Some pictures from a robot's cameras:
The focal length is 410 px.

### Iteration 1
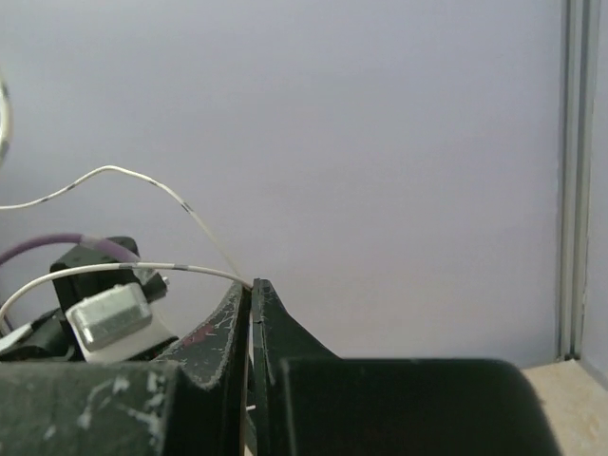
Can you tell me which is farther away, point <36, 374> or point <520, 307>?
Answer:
point <520, 307>

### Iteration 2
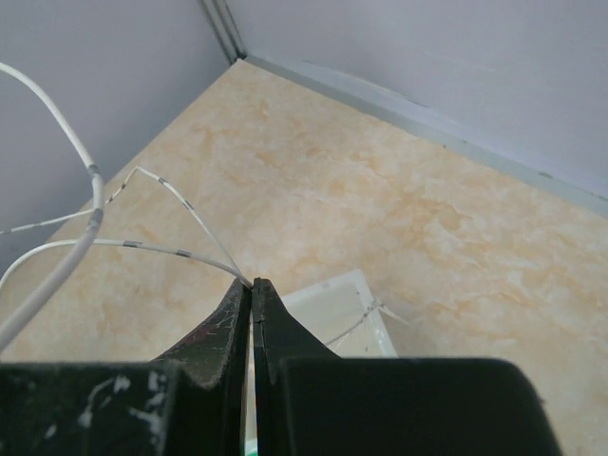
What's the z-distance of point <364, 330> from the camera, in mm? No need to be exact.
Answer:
426

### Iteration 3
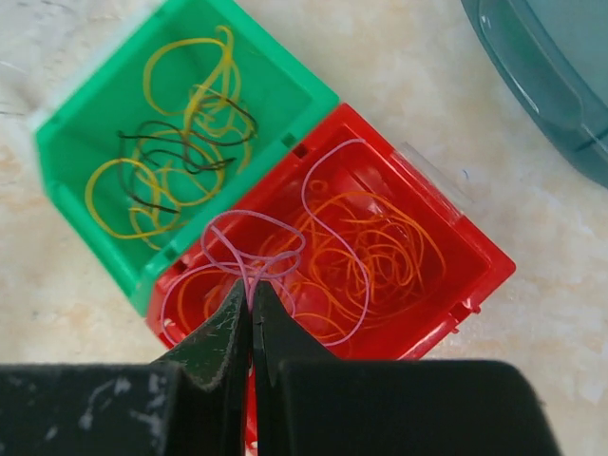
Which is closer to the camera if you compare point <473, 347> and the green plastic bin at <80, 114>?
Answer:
green plastic bin at <80, 114>
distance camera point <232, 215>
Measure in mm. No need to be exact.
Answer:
216
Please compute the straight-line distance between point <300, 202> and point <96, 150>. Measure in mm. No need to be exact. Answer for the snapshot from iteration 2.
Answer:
376

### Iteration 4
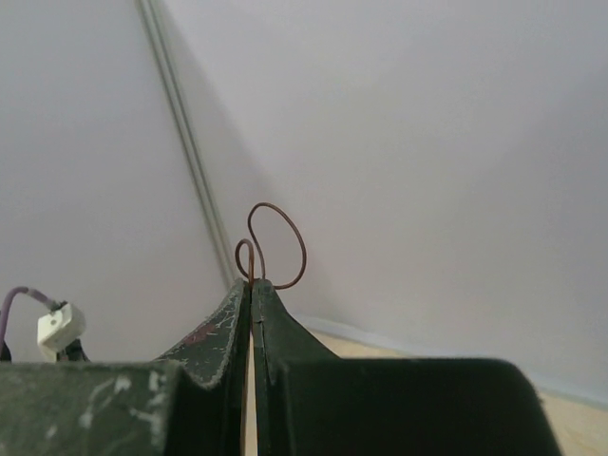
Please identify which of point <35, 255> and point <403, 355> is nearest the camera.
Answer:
point <35, 255>
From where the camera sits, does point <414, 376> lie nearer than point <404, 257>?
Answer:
Yes

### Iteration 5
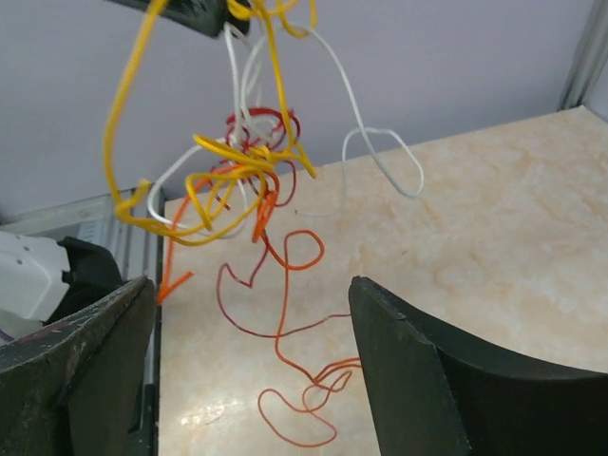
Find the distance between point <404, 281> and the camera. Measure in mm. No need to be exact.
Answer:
503
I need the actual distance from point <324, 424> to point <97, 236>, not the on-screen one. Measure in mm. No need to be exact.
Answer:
440
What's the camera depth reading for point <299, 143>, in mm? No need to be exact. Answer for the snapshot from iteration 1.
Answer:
649
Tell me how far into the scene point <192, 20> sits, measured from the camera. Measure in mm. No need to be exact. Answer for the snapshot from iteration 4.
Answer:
829
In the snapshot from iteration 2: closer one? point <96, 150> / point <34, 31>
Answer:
point <34, 31>
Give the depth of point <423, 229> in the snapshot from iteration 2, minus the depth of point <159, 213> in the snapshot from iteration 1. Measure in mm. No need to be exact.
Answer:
-195
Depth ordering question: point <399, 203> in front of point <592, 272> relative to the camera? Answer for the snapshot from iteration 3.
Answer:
Yes
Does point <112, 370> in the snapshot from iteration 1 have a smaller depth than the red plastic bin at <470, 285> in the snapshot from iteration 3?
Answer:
Yes
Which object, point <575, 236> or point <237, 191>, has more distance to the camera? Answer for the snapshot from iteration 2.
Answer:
point <237, 191>
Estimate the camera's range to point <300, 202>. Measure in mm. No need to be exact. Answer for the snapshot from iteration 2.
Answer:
529
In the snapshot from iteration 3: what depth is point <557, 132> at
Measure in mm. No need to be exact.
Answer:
212
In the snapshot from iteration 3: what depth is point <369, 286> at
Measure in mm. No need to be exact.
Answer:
244
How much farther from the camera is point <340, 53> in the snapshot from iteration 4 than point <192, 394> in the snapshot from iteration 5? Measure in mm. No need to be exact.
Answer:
268
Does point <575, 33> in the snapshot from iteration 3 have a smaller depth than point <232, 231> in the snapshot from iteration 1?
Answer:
Yes
